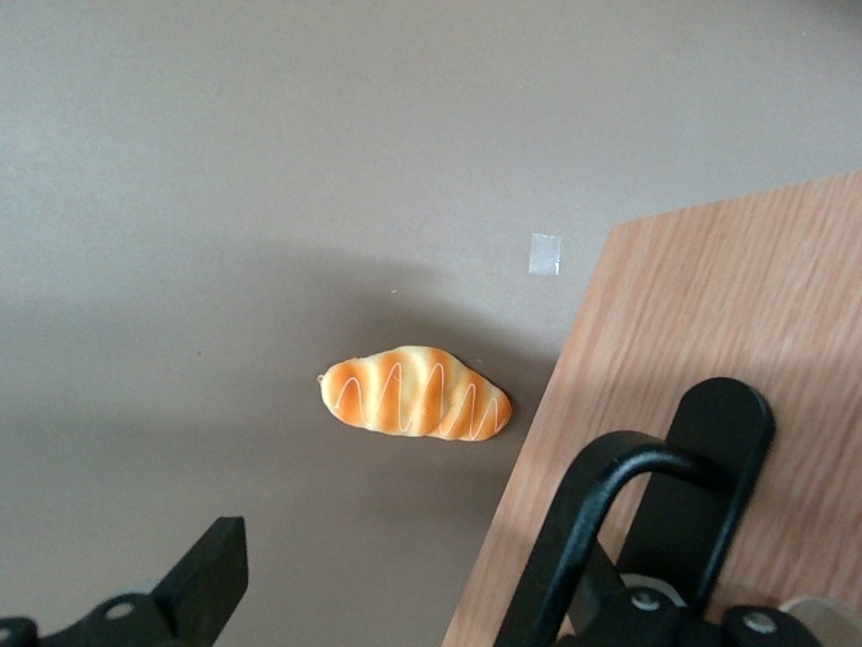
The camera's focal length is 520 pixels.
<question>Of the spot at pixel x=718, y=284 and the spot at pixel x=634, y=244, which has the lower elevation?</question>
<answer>The spot at pixel x=634, y=244 is lower.</answer>
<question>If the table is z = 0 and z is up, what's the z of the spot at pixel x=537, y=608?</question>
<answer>It's 26.6 cm up.</answer>
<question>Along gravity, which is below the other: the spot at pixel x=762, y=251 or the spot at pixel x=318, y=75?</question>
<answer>It's the spot at pixel x=318, y=75.</answer>
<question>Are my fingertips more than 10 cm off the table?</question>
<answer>yes</answer>
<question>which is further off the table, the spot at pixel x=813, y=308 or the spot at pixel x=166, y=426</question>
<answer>It's the spot at pixel x=813, y=308.</answer>
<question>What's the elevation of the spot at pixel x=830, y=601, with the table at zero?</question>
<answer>It's 28.8 cm up.</answer>
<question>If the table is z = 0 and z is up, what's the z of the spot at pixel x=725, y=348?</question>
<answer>It's 24.0 cm up.</answer>
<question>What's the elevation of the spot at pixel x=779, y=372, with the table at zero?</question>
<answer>Its height is 25.8 cm.</answer>
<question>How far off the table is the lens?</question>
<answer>It's 36.8 cm up.</answer>
